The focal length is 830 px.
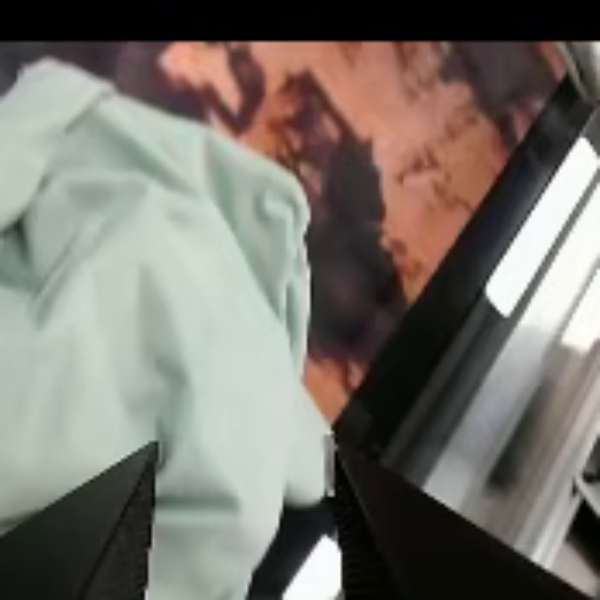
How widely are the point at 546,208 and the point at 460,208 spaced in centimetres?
9.6

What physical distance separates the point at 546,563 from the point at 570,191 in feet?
0.932

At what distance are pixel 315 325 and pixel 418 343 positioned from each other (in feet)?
0.290

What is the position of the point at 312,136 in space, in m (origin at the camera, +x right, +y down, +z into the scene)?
(0.007, -0.097, 0.500)

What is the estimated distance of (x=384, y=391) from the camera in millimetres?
521

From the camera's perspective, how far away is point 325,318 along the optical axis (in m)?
0.495

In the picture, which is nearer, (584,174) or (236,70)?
(236,70)

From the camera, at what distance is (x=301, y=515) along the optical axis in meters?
0.470

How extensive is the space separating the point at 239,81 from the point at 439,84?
0.554ft

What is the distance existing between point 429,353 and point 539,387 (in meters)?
0.100

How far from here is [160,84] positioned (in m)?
0.438

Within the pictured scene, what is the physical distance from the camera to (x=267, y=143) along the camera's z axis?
18.79 inches

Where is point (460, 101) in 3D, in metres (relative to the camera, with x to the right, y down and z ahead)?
(0.110, -0.137, 0.589)

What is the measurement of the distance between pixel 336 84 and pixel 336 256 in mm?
106

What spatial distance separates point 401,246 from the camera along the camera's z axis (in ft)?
1.773

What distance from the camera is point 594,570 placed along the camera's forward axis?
2.023 ft

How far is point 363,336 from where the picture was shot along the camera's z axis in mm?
513

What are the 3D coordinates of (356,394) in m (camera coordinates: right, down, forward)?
(0.035, 0.058, 0.506)

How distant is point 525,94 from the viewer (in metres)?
0.638
